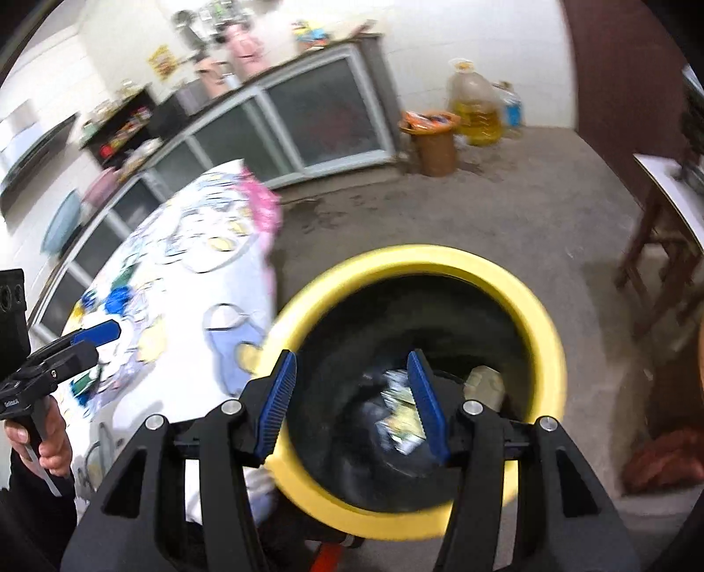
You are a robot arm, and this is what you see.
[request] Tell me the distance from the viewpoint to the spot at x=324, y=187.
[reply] 139.4 centimeters from the camera.
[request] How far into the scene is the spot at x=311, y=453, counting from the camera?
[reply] Around 22.2 centimeters.
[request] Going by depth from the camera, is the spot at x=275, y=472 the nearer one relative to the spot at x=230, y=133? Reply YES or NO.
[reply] YES
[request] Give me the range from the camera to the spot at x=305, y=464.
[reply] Looks like 20.1 centimeters.
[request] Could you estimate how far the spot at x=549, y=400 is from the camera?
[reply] The depth is 14.6 centimeters.
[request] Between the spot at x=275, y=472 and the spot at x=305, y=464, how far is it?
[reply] Roughly 3.2 centimeters.
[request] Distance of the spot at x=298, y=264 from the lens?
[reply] 112.6 centimeters or so.
